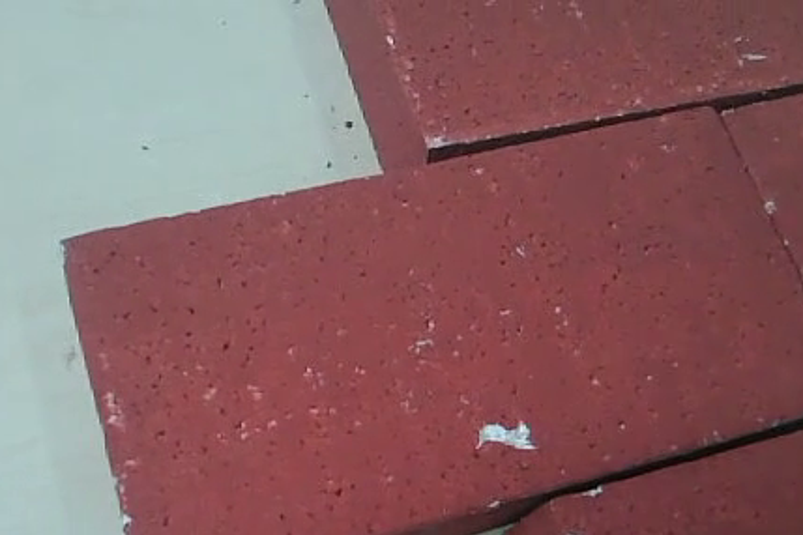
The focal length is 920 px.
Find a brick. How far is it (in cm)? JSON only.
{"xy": [328, 363], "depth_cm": 28.4}
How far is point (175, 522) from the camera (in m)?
0.261
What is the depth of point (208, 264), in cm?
29.1
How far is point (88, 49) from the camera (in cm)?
37.5
